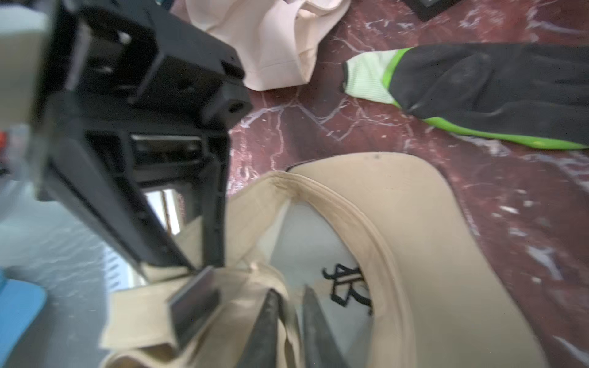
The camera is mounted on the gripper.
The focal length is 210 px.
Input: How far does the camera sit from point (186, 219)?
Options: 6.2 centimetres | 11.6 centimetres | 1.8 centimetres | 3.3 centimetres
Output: 11.6 centimetres
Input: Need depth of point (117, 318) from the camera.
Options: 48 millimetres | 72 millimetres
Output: 72 millimetres
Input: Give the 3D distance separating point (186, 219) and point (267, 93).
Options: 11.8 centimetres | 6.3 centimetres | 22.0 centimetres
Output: 22.0 centimetres
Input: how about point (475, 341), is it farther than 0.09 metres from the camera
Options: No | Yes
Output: Yes
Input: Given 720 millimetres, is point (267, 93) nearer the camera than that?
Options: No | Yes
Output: Yes
